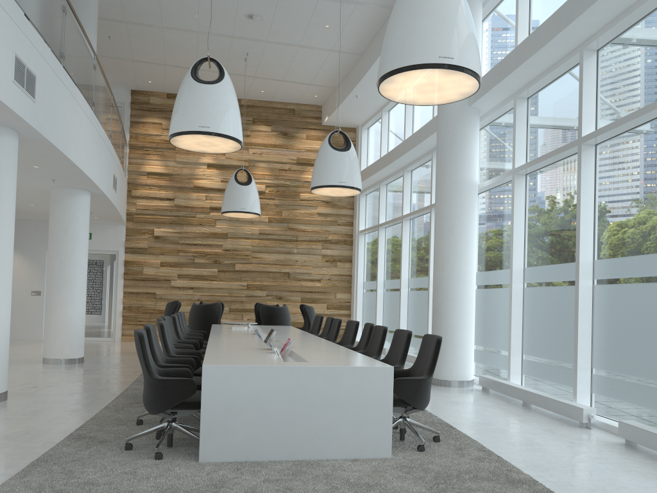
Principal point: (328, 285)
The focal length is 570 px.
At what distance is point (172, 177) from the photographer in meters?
15.3

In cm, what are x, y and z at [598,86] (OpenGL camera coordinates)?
(307, 227, -648)

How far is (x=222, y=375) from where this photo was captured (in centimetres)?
430

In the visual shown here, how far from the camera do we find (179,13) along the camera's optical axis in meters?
11.0

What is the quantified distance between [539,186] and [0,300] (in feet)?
22.4

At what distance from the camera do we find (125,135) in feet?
46.6

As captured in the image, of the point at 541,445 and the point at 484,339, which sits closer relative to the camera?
the point at 541,445

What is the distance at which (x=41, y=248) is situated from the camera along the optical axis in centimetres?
1476

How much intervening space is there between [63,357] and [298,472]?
286 inches

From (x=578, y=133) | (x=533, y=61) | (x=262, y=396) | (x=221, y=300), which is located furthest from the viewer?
(x=221, y=300)

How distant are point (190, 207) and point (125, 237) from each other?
1.89 metres

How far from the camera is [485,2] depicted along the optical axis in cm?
918

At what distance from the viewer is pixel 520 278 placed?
8.02 m

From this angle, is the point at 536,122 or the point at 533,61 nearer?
the point at 533,61

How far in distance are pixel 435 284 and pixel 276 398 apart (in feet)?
16.4

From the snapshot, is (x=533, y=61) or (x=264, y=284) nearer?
(x=533, y=61)

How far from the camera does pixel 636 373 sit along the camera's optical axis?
18.6ft

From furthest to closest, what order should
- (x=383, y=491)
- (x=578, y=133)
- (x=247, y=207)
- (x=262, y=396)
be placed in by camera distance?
(x=247, y=207)
(x=578, y=133)
(x=262, y=396)
(x=383, y=491)

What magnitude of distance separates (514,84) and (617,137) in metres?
2.13

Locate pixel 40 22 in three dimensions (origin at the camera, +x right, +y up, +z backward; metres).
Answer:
(-3.36, 3.07, -6.64)

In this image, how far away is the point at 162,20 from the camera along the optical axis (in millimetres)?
11298

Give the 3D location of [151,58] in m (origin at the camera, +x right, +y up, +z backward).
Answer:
(-4.08, 5.24, -13.09)

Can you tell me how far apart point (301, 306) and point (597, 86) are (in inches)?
319
